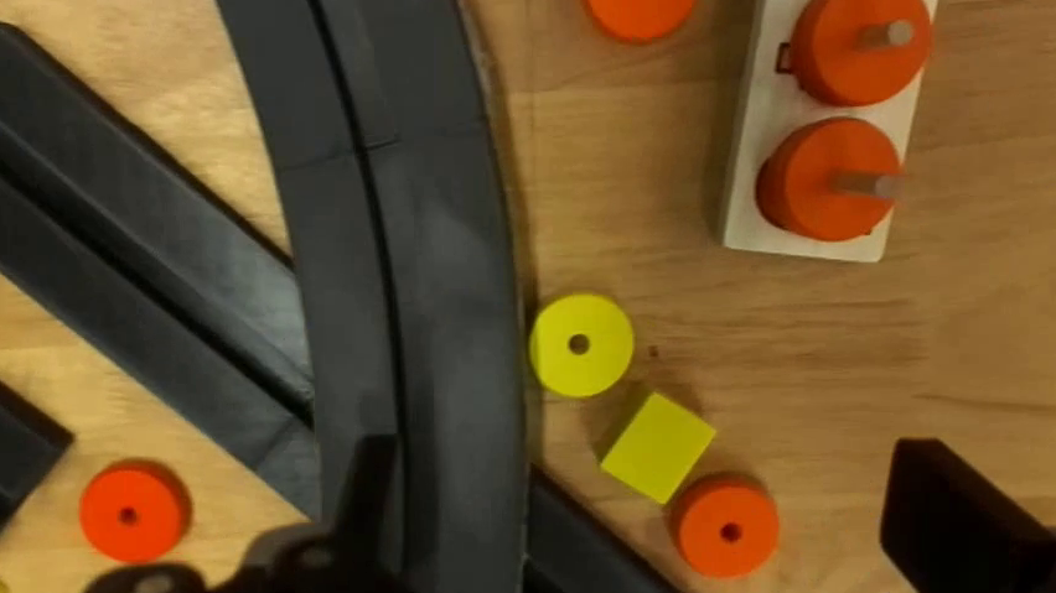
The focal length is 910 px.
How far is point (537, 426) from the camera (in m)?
0.330
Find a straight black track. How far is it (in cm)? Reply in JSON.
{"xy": [138, 258], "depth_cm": 31.2}
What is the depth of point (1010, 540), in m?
0.127
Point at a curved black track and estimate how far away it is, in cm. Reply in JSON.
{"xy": [412, 207], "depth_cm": 26.8}
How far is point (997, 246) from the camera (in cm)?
31.5
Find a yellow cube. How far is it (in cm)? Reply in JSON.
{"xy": [658, 448], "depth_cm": 31.7}
